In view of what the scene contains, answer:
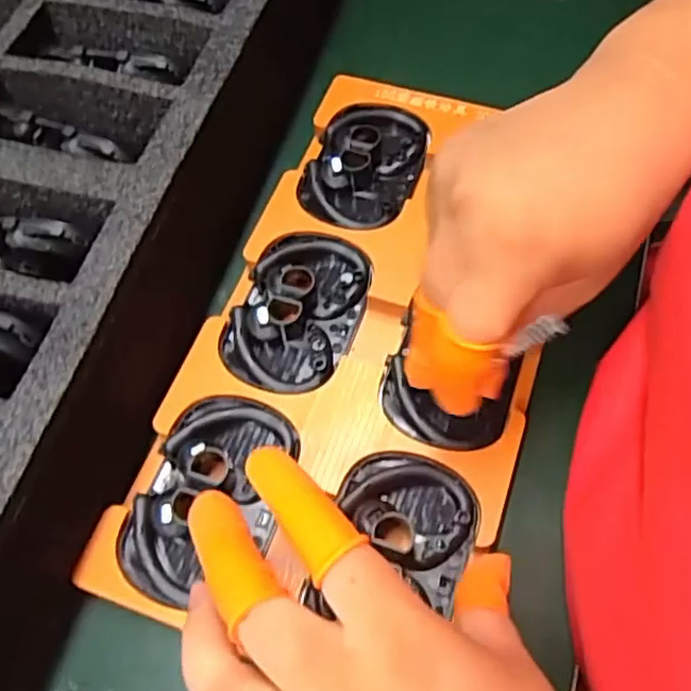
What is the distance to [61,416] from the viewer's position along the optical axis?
237mm

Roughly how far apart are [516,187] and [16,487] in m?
0.190

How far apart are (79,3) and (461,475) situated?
0.975 ft

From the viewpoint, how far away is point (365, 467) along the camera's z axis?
28.7cm

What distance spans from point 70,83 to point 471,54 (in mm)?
285

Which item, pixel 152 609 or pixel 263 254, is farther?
pixel 263 254

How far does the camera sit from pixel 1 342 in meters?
0.257

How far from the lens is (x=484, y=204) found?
21.6 centimetres

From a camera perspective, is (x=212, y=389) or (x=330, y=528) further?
(x=212, y=389)

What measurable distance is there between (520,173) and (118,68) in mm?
214

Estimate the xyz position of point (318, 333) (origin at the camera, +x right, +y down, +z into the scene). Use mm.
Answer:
(-13, -6, 324)

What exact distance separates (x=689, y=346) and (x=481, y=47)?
34.1cm

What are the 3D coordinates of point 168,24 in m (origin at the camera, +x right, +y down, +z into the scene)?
(-0.088, -0.159, 0.332)

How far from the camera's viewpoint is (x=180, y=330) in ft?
1.054

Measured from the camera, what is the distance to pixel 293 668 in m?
0.196

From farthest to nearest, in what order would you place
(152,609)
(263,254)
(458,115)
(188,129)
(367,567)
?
(458,115) → (263,254) → (188,129) → (152,609) → (367,567)

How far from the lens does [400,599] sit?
204 millimetres

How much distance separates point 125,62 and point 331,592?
0.263m

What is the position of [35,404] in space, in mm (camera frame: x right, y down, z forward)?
(-108, 20, 233)

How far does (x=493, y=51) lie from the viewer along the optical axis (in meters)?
0.472

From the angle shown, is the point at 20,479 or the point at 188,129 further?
the point at 188,129

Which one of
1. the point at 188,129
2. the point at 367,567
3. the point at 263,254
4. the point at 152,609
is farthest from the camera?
the point at 263,254

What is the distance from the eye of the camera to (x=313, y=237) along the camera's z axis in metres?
0.345
